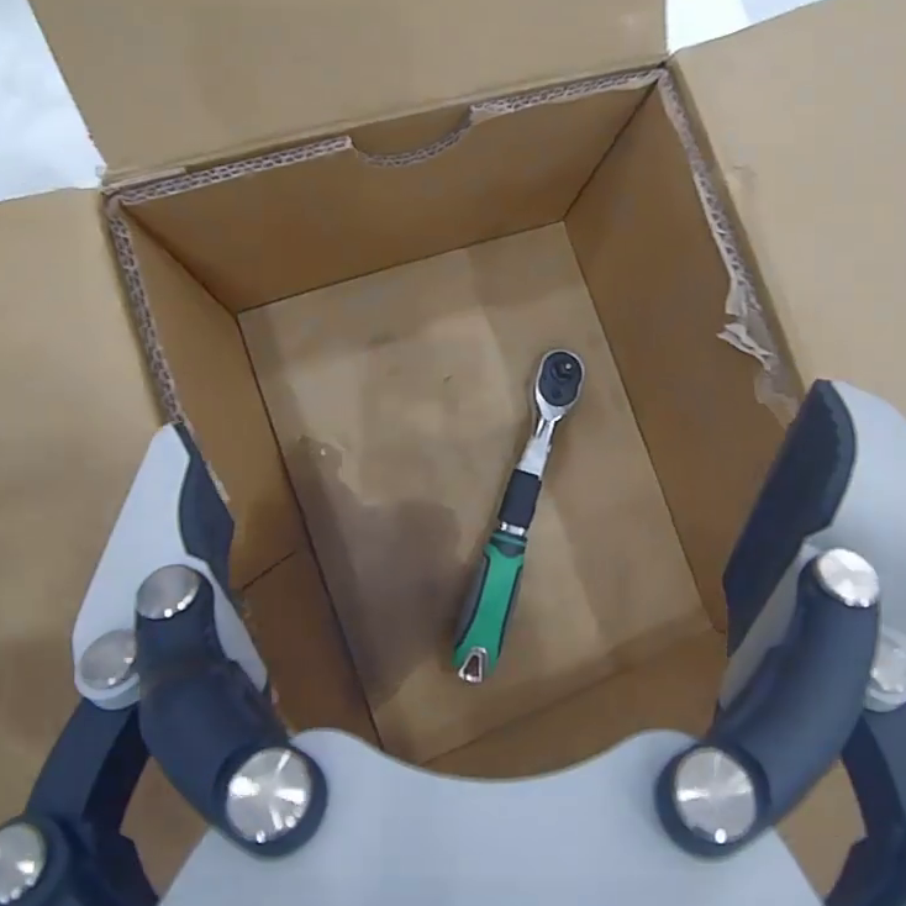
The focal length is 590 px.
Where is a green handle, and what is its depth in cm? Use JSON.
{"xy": [491, 599], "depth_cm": 34.2}
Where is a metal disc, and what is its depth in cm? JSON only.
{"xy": [9, 865], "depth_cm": 6.3}
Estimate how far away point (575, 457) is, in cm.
38.2
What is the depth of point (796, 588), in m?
0.07
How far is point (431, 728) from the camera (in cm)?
34.6
